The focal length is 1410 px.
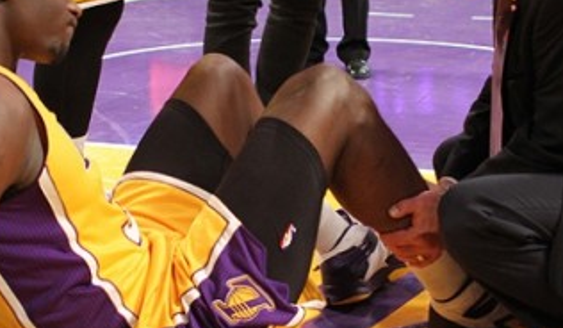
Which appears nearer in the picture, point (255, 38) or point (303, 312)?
point (303, 312)

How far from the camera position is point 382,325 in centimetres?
334

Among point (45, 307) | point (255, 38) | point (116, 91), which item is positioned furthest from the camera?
point (255, 38)

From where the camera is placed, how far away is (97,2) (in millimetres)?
3306

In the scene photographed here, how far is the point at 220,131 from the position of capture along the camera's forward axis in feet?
10.4

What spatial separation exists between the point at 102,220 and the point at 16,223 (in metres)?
0.22

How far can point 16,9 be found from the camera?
2.60 m

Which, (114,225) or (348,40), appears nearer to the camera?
(114,225)

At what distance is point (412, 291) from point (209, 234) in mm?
926

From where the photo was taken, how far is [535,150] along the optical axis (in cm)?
280

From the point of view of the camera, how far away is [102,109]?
563 centimetres

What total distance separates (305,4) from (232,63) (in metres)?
1.12

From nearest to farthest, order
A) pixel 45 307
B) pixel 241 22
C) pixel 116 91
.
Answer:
1. pixel 45 307
2. pixel 241 22
3. pixel 116 91

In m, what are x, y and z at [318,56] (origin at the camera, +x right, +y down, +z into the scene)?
(0.15, -0.46, 5.99)

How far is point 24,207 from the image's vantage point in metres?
2.49

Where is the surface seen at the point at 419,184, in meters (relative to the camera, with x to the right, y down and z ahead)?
(0.30, 0.04, 3.04)

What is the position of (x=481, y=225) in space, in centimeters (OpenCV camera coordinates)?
(39, 12, 274)

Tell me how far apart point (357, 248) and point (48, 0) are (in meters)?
1.13

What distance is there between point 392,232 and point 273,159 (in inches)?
14.0

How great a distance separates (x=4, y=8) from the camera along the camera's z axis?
102 inches

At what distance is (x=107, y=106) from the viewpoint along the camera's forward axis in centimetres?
569

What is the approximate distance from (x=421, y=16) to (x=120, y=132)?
2963mm

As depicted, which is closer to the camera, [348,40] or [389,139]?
[389,139]
